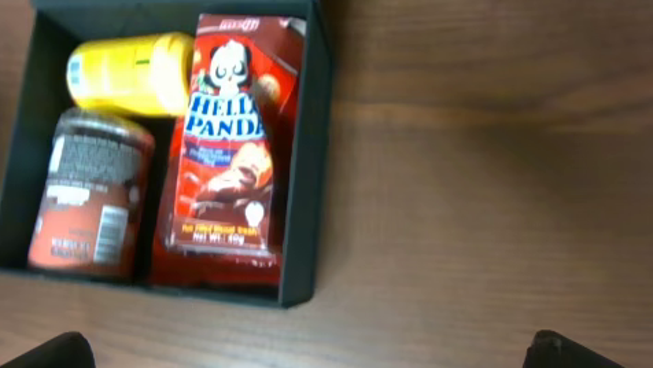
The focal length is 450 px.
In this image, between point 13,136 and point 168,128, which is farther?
point 168,128

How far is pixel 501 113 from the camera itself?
31.4 cm

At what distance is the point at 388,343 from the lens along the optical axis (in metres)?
0.29

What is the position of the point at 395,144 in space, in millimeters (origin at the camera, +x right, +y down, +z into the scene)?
(49, -27, 321)

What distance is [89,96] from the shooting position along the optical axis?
0.30 meters

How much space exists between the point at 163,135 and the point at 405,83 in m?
0.19

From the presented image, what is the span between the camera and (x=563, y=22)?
320mm

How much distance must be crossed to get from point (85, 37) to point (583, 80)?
35.2 cm

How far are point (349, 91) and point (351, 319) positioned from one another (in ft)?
0.54

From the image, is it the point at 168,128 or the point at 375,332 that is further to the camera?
the point at 168,128

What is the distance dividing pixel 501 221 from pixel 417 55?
13.2 centimetres

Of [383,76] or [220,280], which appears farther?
[383,76]

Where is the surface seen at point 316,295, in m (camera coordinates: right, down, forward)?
(-0.007, 0.078, 0.309)

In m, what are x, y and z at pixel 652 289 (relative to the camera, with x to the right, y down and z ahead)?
(0.201, 0.065, 0.279)

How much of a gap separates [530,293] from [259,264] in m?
0.17

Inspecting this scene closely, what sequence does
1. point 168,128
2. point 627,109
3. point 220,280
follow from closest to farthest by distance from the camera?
point 220,280 → point 627,109 → point 168,128

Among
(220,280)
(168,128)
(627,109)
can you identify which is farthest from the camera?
(168,128)

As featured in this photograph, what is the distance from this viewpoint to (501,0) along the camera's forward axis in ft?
1.08

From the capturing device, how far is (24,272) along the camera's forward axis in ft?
0.86

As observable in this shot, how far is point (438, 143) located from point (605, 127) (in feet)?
0.35

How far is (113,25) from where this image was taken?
304 millimetres

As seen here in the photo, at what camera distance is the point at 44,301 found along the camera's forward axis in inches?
13.33

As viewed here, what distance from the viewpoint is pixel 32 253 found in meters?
0.27
